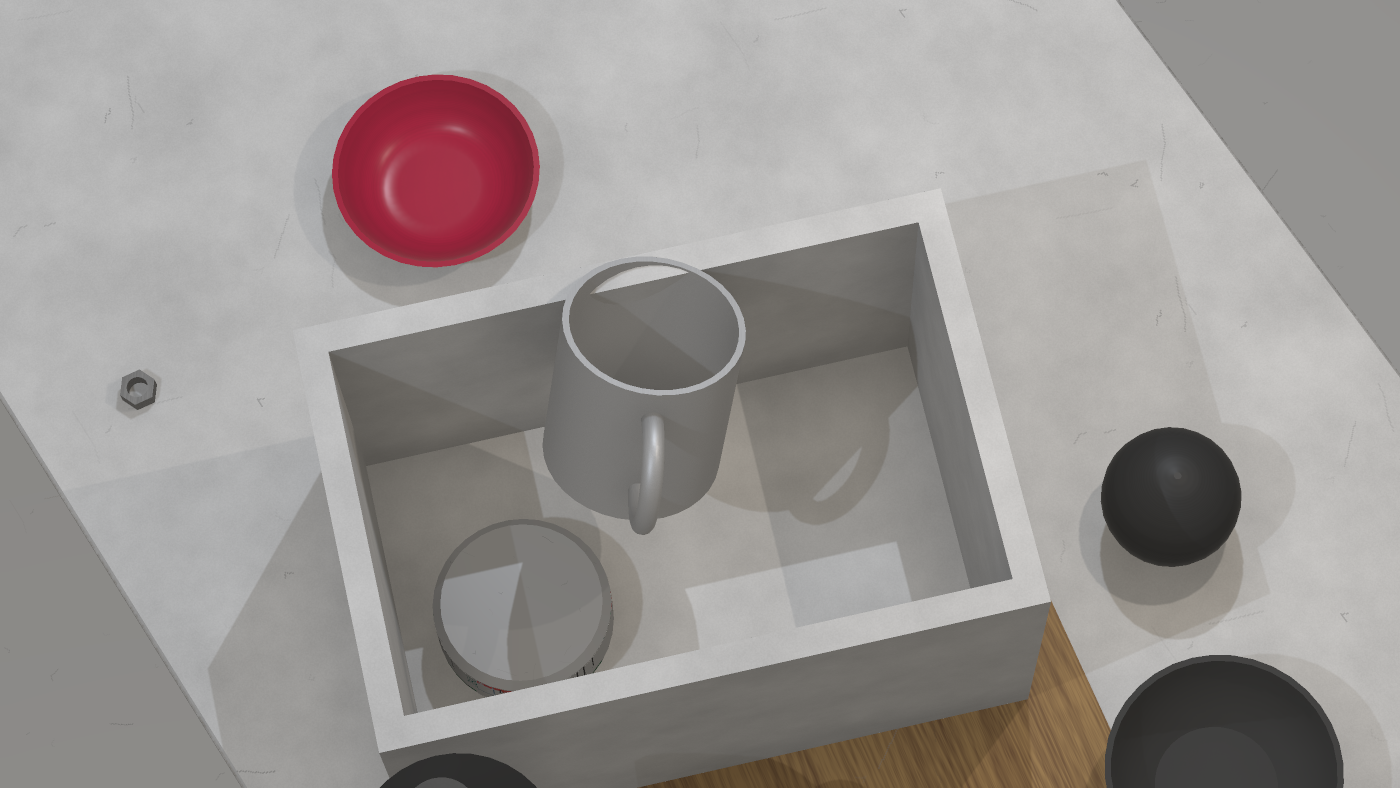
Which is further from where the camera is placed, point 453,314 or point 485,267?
point 485,267

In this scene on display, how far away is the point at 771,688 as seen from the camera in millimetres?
1734

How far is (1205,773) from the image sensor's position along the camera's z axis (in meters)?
1.845

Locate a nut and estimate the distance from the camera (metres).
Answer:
(133, 380), 1.920 metres

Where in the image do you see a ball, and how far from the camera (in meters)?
(1171,497), 1.827 meters

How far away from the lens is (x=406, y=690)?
1.785m

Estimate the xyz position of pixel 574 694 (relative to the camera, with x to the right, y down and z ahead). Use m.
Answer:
(-0.055, 0.131, 1.693)

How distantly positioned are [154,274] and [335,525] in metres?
0.276

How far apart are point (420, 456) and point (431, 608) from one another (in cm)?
7.8

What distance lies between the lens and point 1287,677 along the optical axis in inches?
71.85

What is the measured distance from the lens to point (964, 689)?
181.7 centimetres

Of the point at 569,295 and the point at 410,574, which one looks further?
the point at 410,574

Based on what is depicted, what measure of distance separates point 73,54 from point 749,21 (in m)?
0.345

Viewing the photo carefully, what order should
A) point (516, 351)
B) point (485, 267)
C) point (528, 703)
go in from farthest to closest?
point (485, 267) → point (516, 351) → point (528, 703)

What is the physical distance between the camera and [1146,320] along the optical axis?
1925mm

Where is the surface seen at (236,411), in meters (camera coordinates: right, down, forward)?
(-0.228, 0.009, 1.919)

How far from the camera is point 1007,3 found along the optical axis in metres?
1.982

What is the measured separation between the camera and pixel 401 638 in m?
1.868

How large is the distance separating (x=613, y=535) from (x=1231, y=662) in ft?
0.996
